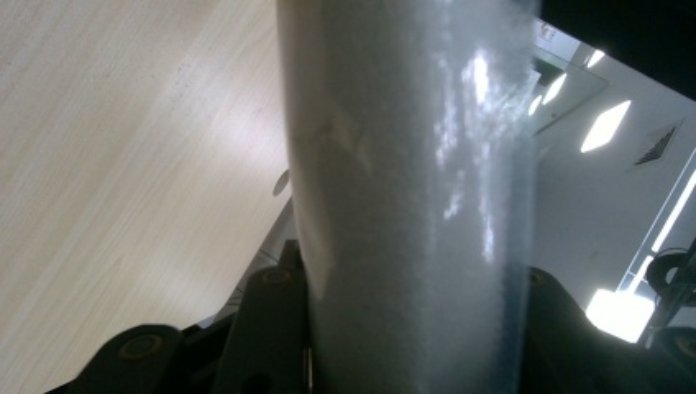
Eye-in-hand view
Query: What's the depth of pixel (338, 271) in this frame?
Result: Around 6.5 cm.
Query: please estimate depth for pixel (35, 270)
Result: Around 21.9 cm.
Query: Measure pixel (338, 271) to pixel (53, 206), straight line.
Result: Around 22.0 cm.
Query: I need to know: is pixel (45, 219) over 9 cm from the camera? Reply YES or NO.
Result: YES.
